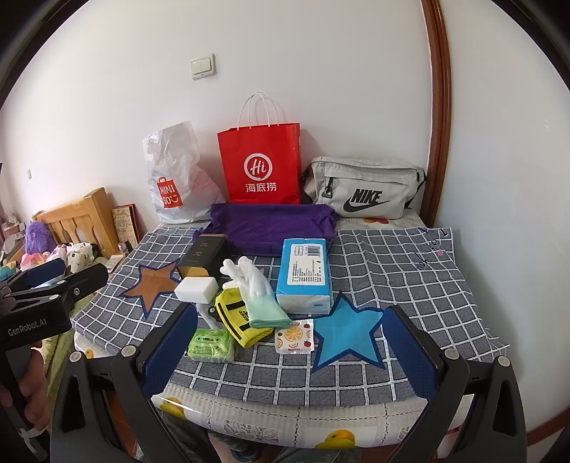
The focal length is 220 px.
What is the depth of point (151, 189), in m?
0.622
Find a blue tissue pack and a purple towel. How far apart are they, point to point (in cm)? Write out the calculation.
Blue tissue pack: pixel (303, 291), depth: about 35.2 cm
Purple towel: pixel (256, 229), depth: about 61.8 cm
Gap in the image plane: about 16.7 cm
Depth gap = 61.8 - 35.2 = 26.6 cm
Total distance = sqrt(gap in the image plane^2 + depth gap^2) = sqrt(16.7^2 + 26.6^2) = 31.4 cm
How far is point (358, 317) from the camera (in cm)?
35.6
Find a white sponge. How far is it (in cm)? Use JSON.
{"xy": [200, 290], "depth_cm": 37.8}
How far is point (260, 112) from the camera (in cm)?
62.5
